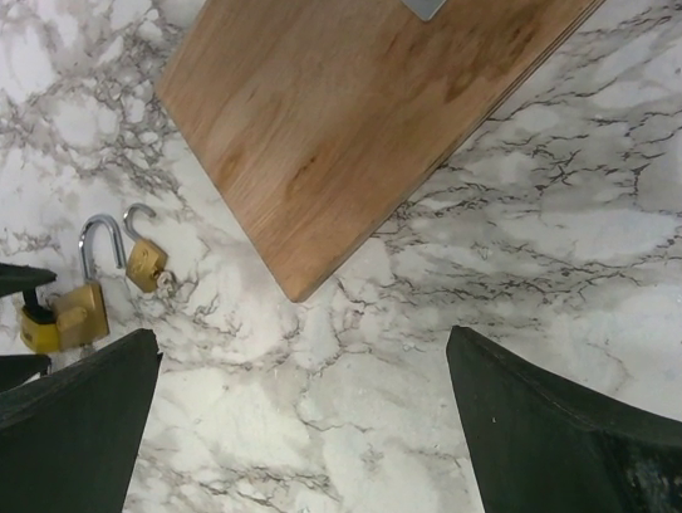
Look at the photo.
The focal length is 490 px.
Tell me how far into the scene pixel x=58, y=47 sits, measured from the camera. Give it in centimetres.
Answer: 50.1 centimetres
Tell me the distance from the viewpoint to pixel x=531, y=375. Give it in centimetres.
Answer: 10.4 centimetres
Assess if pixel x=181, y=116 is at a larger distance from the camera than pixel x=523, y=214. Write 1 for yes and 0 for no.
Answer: 1
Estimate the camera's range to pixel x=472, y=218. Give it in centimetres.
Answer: 27.0 centimetres
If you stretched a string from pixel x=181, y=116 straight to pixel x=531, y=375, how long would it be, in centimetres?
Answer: 34.3 centimetres
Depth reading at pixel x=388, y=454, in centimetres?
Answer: 29.1 centimetres
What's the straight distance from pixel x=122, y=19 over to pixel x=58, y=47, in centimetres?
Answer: 11.0 centimetres
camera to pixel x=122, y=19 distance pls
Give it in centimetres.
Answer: 44.4 centimetres
